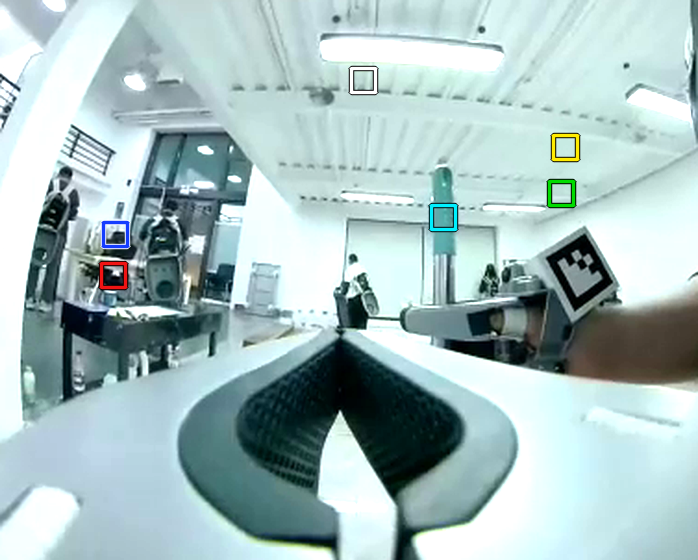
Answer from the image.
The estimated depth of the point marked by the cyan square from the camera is 0.3 metres.
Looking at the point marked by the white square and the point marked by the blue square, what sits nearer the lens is the point marked by the white square.
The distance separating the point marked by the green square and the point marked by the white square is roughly 3.9 metres.
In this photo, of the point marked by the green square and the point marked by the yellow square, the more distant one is the point marked by the green square.
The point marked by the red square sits 3.5 metres from the camera.
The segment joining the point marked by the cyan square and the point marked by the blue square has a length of 4.7 metres.
